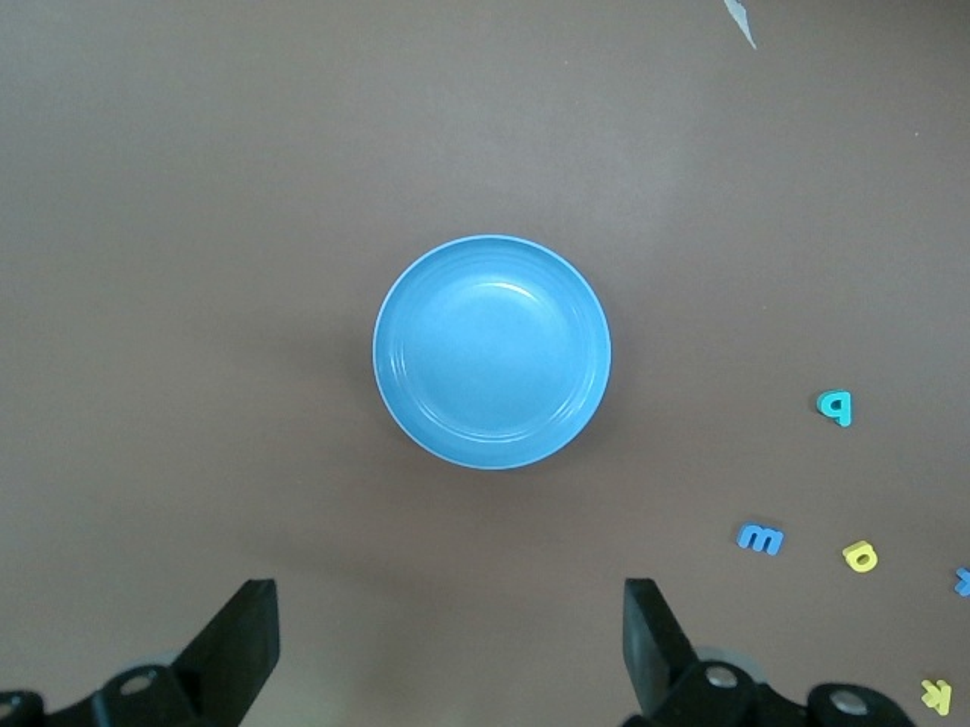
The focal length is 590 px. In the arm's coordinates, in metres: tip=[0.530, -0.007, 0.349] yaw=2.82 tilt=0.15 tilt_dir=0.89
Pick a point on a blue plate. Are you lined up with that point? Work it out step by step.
Blue plate: at (493, 333)
Where the gripper would land: (498, 351)
Gap right in the image ≈ -0.005 m
Gap up in the image ≈ 0.014 m
Image right, in the arm's axes = (cos(yaw), sin(yaw)) = (cos(2.82), sin(2.82)) = (-0.949, 0.316)
Image up, in the arm's axes = (-sin(yaw), cos(yaw)) = (-0.316, -0.949)
Move = gap right * image right + gap up * image up = -0.005 * (-0.949, 0.316) + 0.014 * (-0.316, -0.949) = (0.000, -0.015) m
Target = tip + move = (0.530, -0.007) + (0.000, -0.015) = (0.530, -0.022) m
Distance to move = sqrt(0.000^2 + (-0.015)^2) = 0.015 m
Lined up (within 0.02 m)? 0.015 < 0.02, so yes
